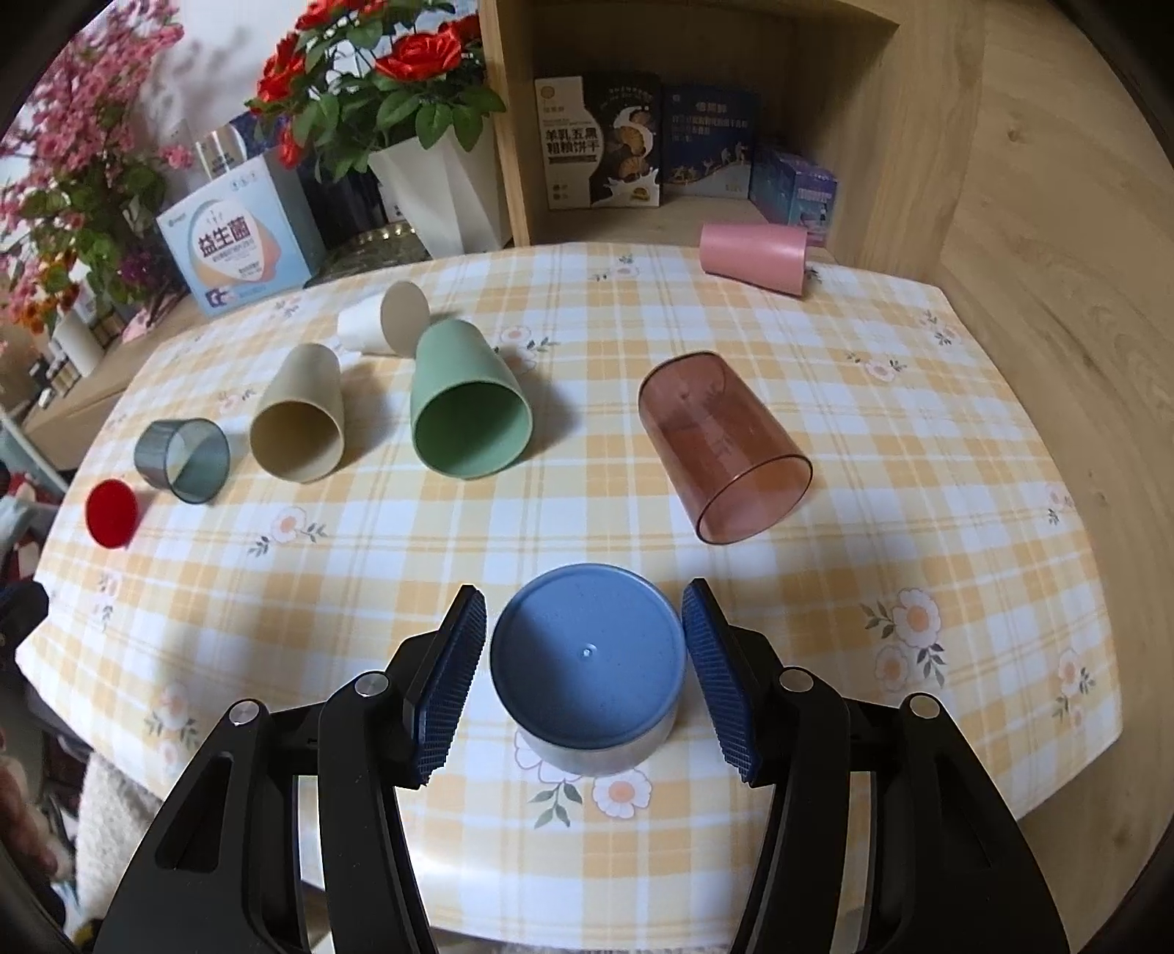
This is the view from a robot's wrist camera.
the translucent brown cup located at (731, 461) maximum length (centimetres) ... 11
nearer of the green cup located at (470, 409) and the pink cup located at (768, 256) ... green cup
